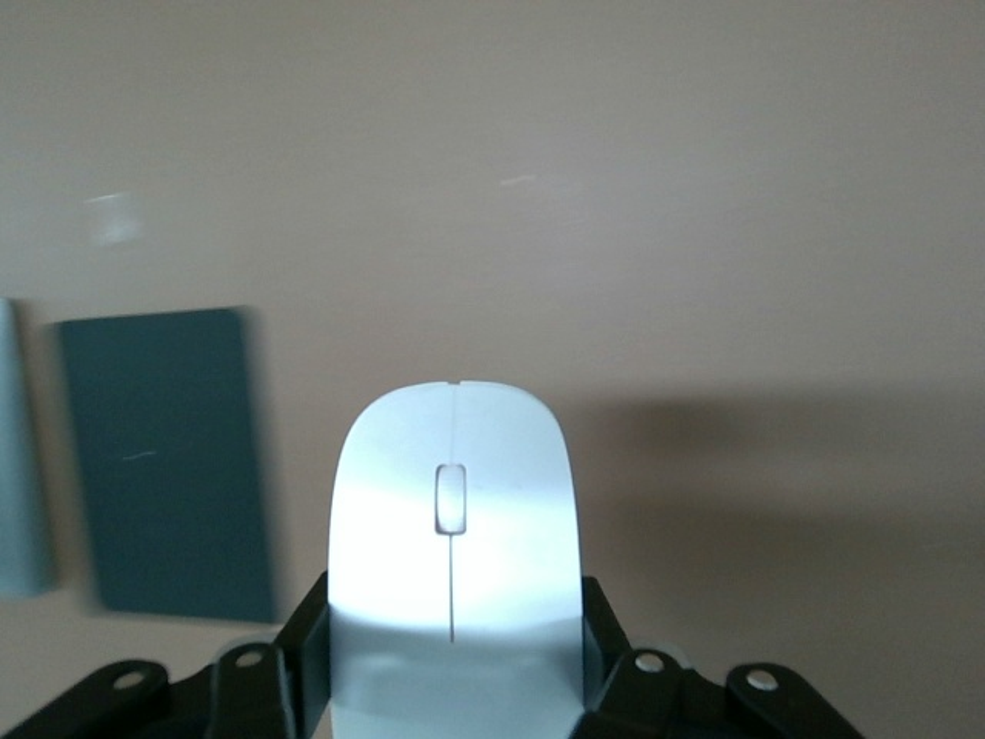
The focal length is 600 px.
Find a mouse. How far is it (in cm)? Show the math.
Location: (456, 561)
Edges: (328, 560), (579, 560)
Apparent span = 579 - 328 = 251 px
Physical span ≈ 5.8 cm
Depth = focal length · physical span / apparent span = 600 · 5.8 / 251 = 13.9 cm
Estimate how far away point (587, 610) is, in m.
0.136
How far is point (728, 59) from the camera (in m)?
0.279
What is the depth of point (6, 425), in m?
0.411
